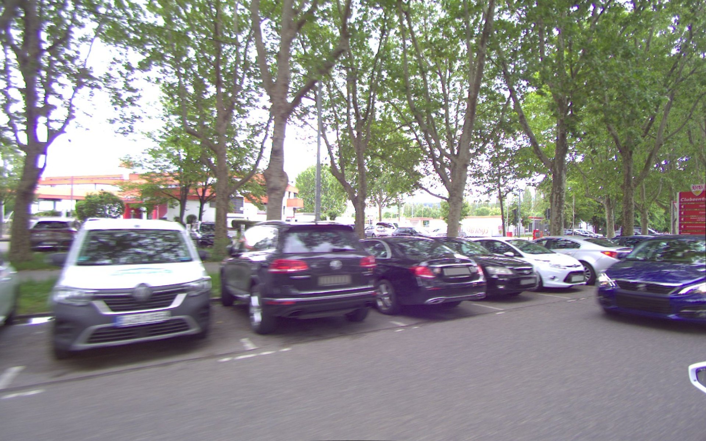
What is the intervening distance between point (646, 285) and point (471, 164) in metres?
24.2

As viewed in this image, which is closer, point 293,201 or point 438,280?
point 438,280

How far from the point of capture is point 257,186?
34.3 m

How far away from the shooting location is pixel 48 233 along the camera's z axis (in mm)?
16015

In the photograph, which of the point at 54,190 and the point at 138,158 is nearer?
the point at 138,158

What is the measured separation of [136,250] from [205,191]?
3934 cm

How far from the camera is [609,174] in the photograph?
38813 mm

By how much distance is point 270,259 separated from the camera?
515 cm

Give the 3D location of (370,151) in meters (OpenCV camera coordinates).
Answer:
(1.11, -4.99, 26.39)

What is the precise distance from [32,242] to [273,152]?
13.3 metres

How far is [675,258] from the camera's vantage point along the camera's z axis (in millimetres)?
6513

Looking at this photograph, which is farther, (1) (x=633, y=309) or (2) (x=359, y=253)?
(1) (x=633, y=309)

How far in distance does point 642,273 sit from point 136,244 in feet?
28.9

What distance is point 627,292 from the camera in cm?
643

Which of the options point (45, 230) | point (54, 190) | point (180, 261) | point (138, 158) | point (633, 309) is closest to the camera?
point (180, 261)

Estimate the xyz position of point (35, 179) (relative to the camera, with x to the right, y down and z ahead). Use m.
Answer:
(-11.38, -1.49, 12.87)

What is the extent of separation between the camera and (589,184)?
4327 cm

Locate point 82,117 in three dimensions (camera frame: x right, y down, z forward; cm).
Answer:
(-1505, -563, 1997)

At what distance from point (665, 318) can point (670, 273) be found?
80 cm

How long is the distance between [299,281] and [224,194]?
12583mm

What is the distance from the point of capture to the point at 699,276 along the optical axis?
574 cm

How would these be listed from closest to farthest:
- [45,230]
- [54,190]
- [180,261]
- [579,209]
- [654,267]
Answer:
[180,261] < [654,267] < [45,230] < [54,190] < [579,209]

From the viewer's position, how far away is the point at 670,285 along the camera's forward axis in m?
5.93
